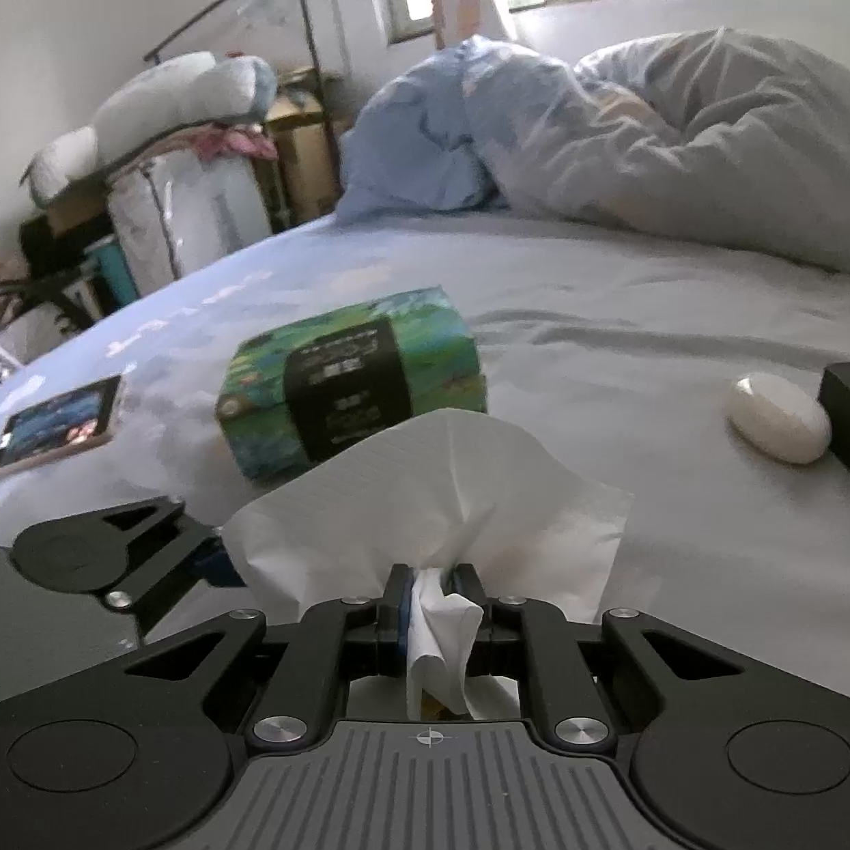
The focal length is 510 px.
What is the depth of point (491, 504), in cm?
14.1
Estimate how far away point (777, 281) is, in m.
0.362
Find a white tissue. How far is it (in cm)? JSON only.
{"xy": [446, 488], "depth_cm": 14.2}
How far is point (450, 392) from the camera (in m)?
0.241
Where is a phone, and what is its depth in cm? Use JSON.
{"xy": [71, 423], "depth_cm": 35.3}
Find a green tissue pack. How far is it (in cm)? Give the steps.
Pixel: (310, 386)
Opposite edges: (219, 423), (473, 339)
Span in the image = √((473 − 219)² + (423 − 339)²) = 268 px
Physical span ≈ 12.7 cm
Depth = focal length × physical span ÷ span in the image = 510 × 12.7 ÷ 268 = 24.2 cm
